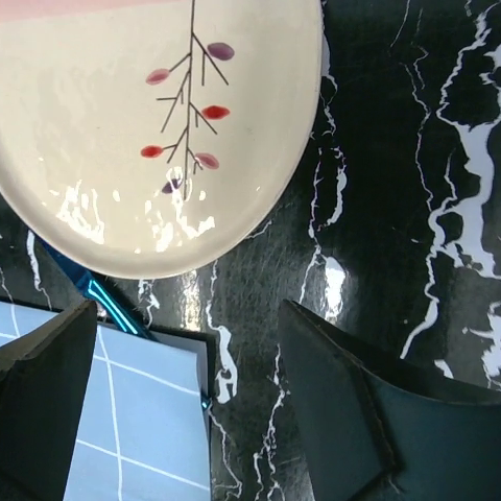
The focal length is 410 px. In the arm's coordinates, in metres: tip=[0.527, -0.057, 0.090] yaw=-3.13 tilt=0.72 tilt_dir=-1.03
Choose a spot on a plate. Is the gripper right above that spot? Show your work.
Plate: at (141, 127)
Going straight down, the gripper lands at: (246, 257)
Error right in the image: about -0.054 m
Error up in the image: about 0.067 m
Image right, in the arm's axes = (cos(yaw), sin(yaw)) = (cos(-3.13), sin(-3.13)) = (-1.000, -0.012)
Image up, in the arm's axes = (-sin(yaw), cos(yaw)) = (0.012, -1.000)
Move = error right * image right + error up * image up = -0.054 * (-1.000, -0.012) + 0.067 * (0.012, -1.000) = (0.055, -0.066) m
Target = tip + move = (0.527, -0.057) + (0.055, -0.066) = (0.582, -0.123) m
Distance to move = sqrt(0.055^2 + (-0.066)^2) = 0.086 m
Lined up (within 0.02 m)? 0.086 >= 0.02, so no
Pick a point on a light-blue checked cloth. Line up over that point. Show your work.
Light-blue checked cloth: at (143, 448)
Going straight down, the gripper lands at: (246, 257)
Error right in the image: about -0.075 m
Error up in the image: about -0.152 m
Image right, in the arm's axes = (cos(yaw), sin(yaw)) = (cos(-3.13), sin(-3.13)) = (-1.000, -0.012)
Image up, in the arm's axes = (-sin(yaw), cos(yaw)) = (0.012, -1.000)
Move = error right * image right + error up * image up = -0.075 * (-1.000, -0.012) + (-0.152) * (0.012, -1.000) = (0.073, 0.153) m
Target = tip + move = (0.527, -0.057) + (0.073, 0.153) = (0.600, 0.096) m
Distance to move = sqrt(0.073^2 + 0.153^2) = 0.170 m
Already lined up (within 0.02 m)? 0.170 >= 0.02, so no
